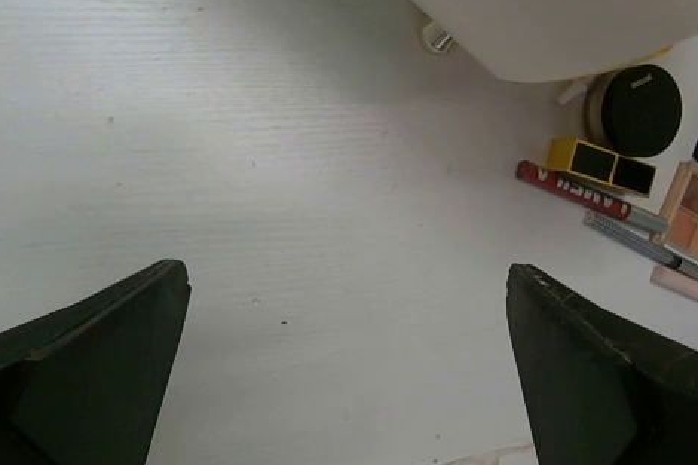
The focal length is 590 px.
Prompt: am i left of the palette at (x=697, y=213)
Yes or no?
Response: yes

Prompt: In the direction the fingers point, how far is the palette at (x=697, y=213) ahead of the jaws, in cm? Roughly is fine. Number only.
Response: 20

